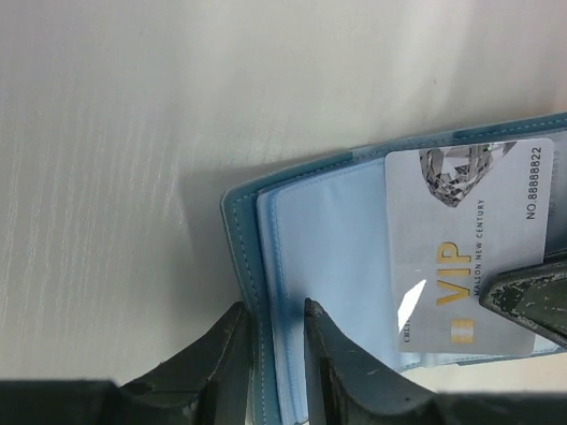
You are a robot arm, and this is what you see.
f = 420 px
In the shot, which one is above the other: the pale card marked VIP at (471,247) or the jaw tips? The pale card marked VIP at (471,247) appears above the jaw tips in the shot.
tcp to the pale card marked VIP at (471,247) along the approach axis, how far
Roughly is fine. 2 centimeters.
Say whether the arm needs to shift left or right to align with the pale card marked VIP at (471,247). Right.
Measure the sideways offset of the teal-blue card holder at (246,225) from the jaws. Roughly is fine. 1 centimeter to the left.
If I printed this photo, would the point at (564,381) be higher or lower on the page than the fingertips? In the photo, the point at (564,381) appears lower than the fingertips.
